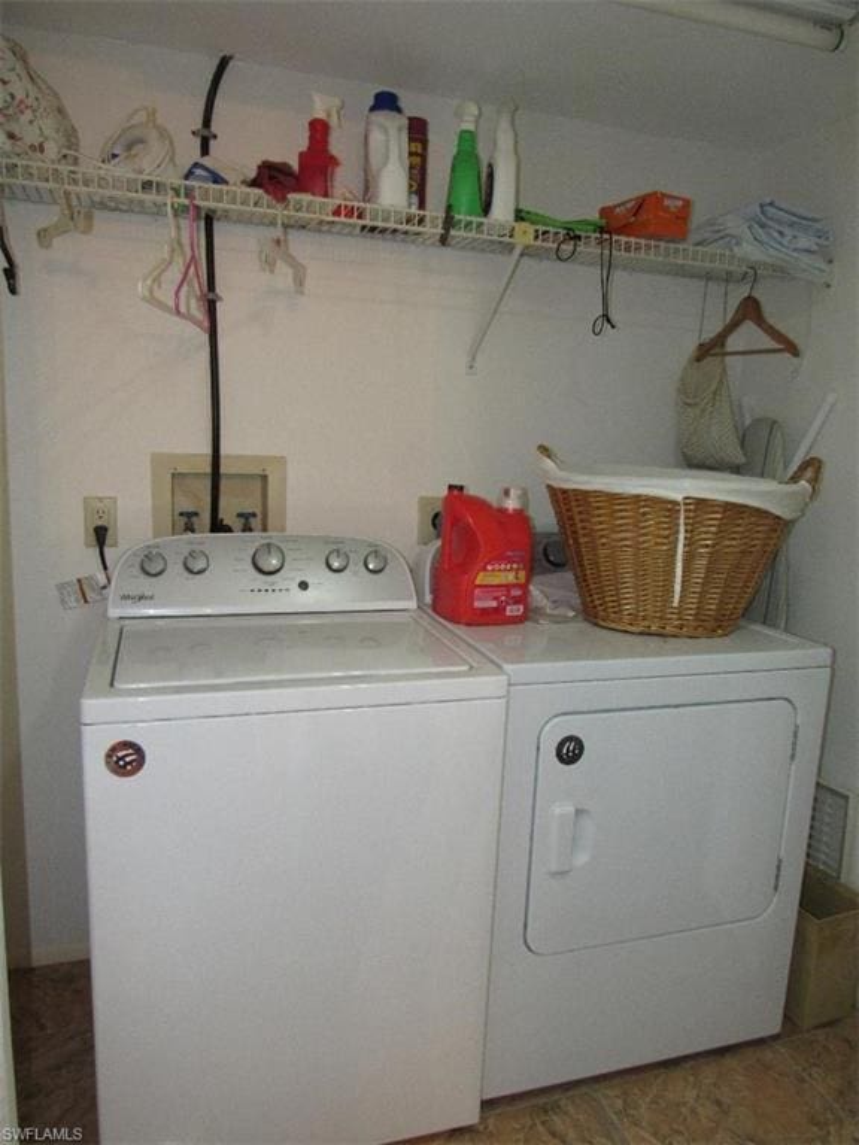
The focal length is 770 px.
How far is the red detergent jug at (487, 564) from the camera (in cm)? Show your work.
Endpoints: (462, 487), (462, 626)
Real span ≈ 29.6 cm
Apparent span = 626 - 487 = 139 px
Distance = focal length · real span / apparent span = 770 · 29.6 / 139 = 164.0 cm
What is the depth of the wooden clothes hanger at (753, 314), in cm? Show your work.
Endpoints: (693, 354), (801, 354)
Real span ≈ 28.9 cm
Apparent span = 801 - 693 = 108 px
Distance = focal length · real span / apparent span = 770 · 28.9 / 108 = 206.0 cm
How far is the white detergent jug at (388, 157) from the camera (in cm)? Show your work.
Endpoints: (386, 90), (385, 208)
Real span ≈ 26.4 cm
Apparent span = √((386 - 385)² + (208 - 90)²) = 118 px
Distance = focal length · real span / apparent span = 770 · 26.4 / 118 = 172.3 cm
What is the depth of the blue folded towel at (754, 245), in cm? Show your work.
Endpoints: (698, 225), (832, 272)
Real span ≈ 33.6 cm
Apparent span = √((832 - 698)² + (272 - 225)²) = 142 px
Distance = focal length · real span / apparent span = 770 · 33.6 / 142 = 182.2 cm
